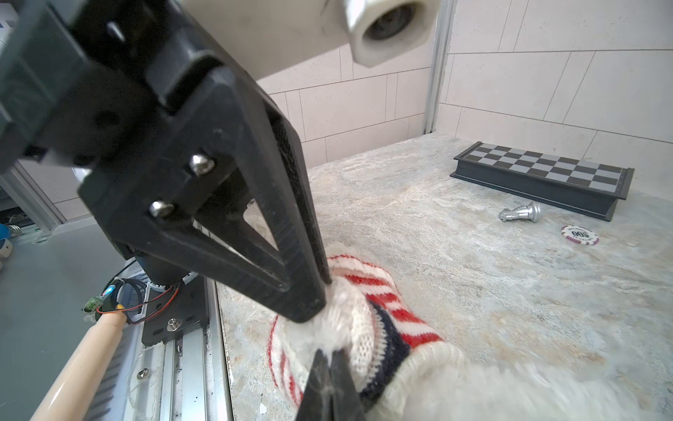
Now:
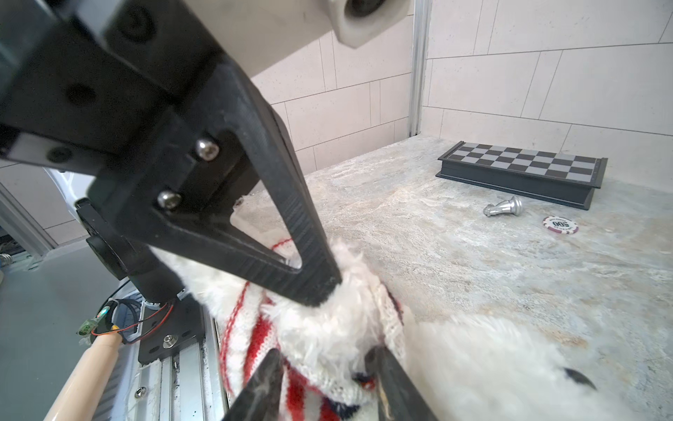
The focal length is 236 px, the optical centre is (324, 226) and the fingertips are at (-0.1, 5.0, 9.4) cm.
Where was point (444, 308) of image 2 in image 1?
[454, 312]
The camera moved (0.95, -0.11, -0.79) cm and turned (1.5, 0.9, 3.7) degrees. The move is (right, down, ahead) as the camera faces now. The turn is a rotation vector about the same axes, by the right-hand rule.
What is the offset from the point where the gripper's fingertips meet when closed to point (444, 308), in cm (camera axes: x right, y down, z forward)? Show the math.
In image 1: (454, 312)
Lens distortion: small
Corrected for the turn = (454, 312) rotated by (-1.5, -0.9, -3.7) degrees = (456, 310)
Disparity in x = 456 - 444 = 12 px
Pixels from centre = 456 - 324 = 132 px
Depth = (focal length × move right - pixels from centre × move ahead) / disparity = (236 × 0.95 - 132 × (-0.79)) / 12 = (224.2 - (-104.28)) / 12 = 328.48 / 12 = 27.4 cm
Right of the camera ≈ 14.1 cm
Down from the camera ≈ 8.9 cm
From the fingertips = (right, down, depth) - fingertips = (14.1, 8.9, 27.4) - (-0.1, 5.0, 9.4) = (14.2, 3.9, 18.0) cm
Is that point where the fingertips would close? no
